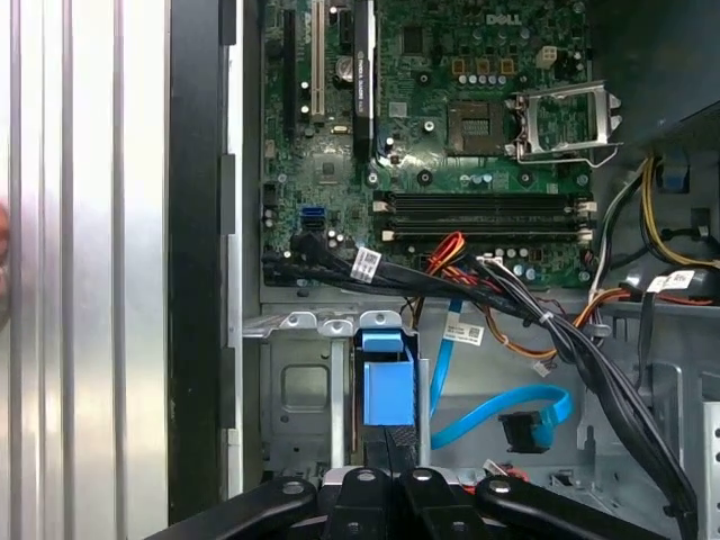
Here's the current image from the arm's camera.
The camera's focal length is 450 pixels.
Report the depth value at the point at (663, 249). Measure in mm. Approximately 304 mm
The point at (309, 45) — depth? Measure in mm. Approximately 328 mm
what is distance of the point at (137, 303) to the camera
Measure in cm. Approximately 34.6 cm
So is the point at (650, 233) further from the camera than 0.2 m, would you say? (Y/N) Y
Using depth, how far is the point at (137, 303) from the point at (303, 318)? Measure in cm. Approximately 21.8 cm
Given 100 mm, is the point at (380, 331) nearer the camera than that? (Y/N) N
